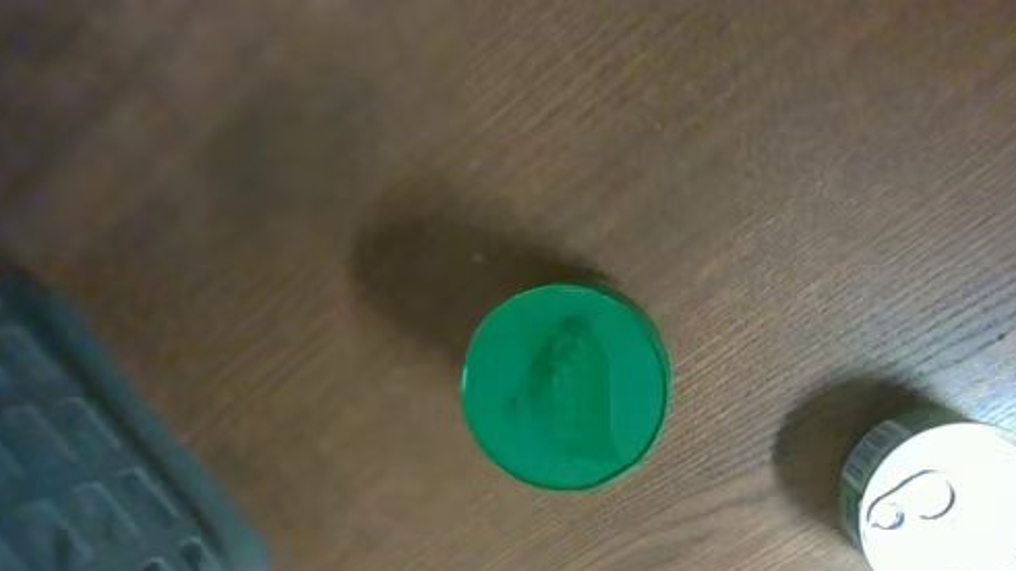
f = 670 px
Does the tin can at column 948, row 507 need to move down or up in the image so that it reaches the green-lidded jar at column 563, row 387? Up.
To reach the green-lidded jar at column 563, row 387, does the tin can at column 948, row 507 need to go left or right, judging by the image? Left.
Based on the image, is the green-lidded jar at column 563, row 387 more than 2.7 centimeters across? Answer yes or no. Yes.
